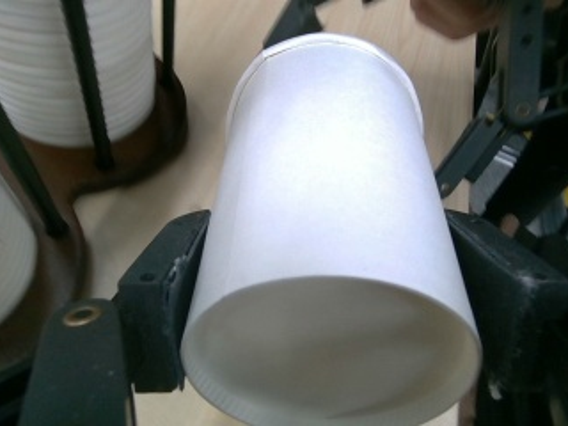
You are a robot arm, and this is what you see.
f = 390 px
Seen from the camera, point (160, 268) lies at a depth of 7 cm.
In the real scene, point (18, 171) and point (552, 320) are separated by 15 cm, point to point.
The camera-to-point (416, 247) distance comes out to 7 cm.
